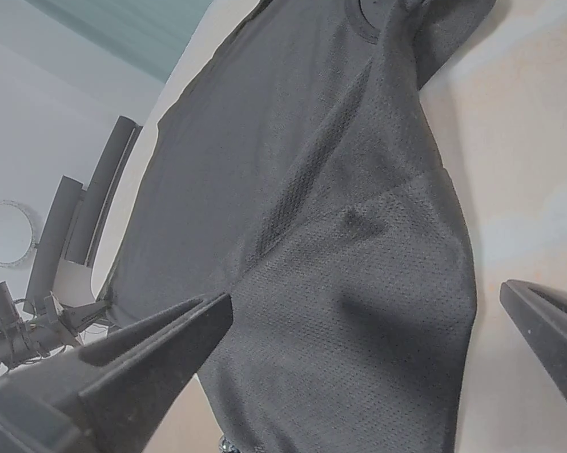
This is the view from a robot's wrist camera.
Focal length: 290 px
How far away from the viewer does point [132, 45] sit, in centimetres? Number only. 201.4
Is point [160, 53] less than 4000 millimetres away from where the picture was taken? yes
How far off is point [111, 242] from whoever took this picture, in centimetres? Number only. 76.7
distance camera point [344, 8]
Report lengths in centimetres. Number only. 17.2
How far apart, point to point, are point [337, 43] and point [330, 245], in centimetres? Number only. 13.4
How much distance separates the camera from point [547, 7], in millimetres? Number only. 63
